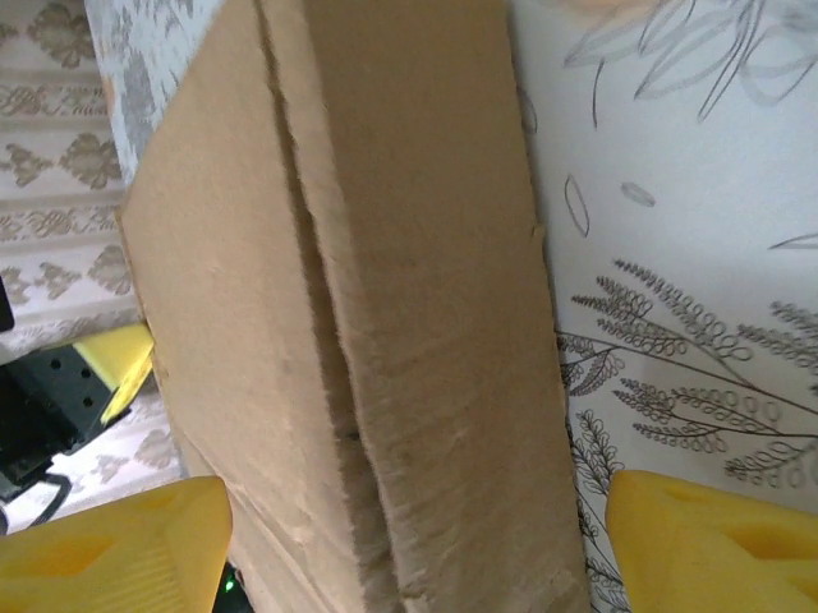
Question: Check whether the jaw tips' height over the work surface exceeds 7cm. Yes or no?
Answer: no

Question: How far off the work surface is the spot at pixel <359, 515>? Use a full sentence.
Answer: Relative to the work surface, the height of the spot at pixel <359, 515> is 5.5cm.

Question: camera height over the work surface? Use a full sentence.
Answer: The camera is 9.2cm above the work surface.

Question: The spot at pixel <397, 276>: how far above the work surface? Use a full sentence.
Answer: Measured up from the work surface, the spot at pixel <397, 276> is at 4.3cm.

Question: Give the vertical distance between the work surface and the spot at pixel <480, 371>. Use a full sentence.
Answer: The spot at pixel <480, 371> is 2.7cm above the work surface.

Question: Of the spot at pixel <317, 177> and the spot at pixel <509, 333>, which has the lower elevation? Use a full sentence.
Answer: The one that's lower is the spot at pixel <509, 333>.

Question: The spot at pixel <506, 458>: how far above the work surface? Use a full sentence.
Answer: The spot at pixel <506, 458> is 2.3cm above the work surface.

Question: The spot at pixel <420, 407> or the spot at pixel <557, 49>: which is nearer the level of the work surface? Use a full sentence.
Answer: The one that's lower is the spot at pixel <557, 49>.

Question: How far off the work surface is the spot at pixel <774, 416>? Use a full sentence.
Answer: The spot at pixel <774, 416> is 0.0cm above the work surface.

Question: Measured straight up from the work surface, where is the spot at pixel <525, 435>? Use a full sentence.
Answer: The spot at pixel <525, 435> is 1.6cm above the work surface.

